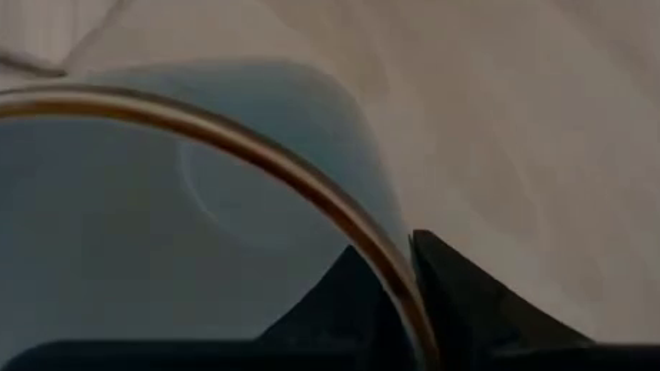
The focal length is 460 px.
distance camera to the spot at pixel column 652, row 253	0.202 metres
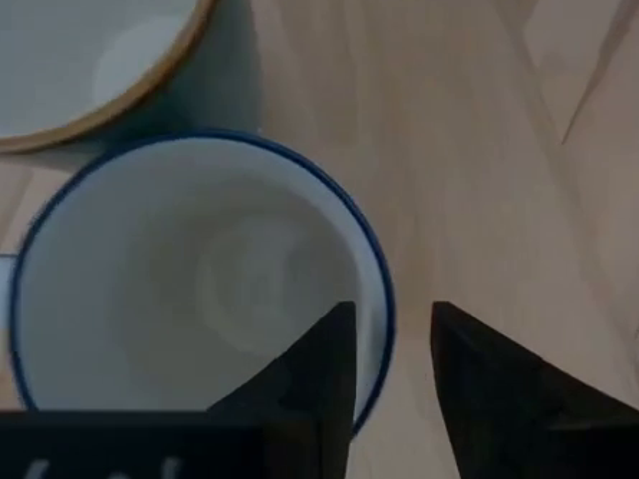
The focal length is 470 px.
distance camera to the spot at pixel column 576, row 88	0.250 metres
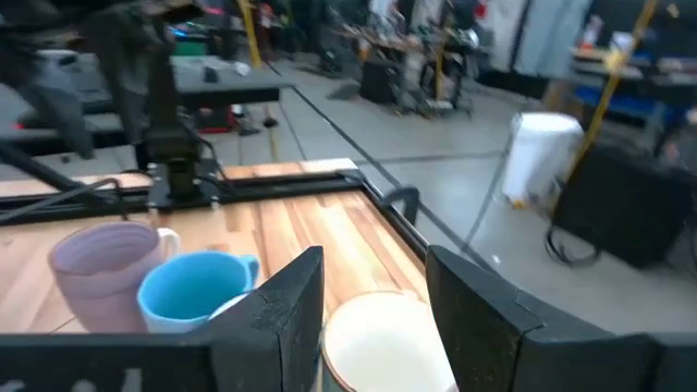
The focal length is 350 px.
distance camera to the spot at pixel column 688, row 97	2.152 metres
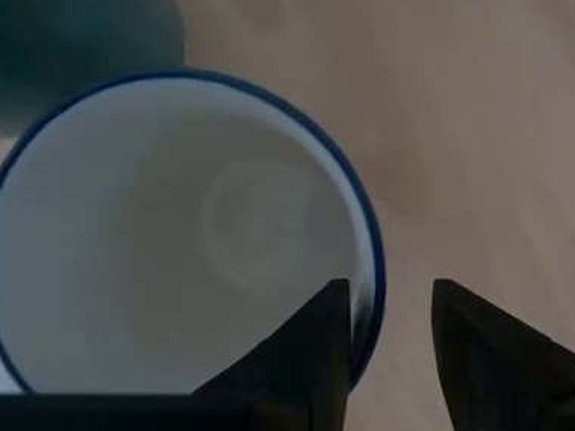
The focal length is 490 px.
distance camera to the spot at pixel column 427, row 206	0.193 metres
